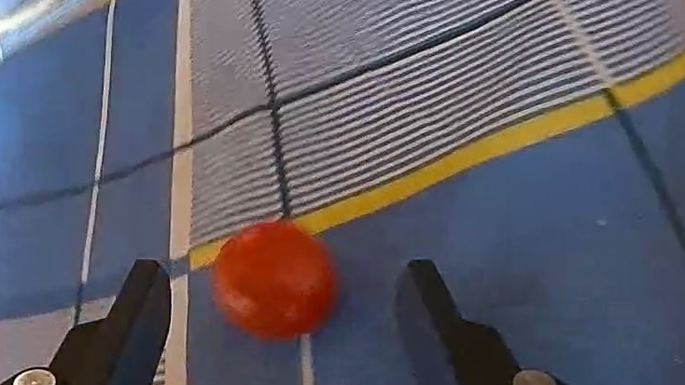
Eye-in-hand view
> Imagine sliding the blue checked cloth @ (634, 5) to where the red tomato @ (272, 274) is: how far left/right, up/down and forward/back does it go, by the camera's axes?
left: 10.5 centimeters, down: 6.8 centimeters, back: 1.5 centimeters
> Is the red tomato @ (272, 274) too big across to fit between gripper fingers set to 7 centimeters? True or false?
false
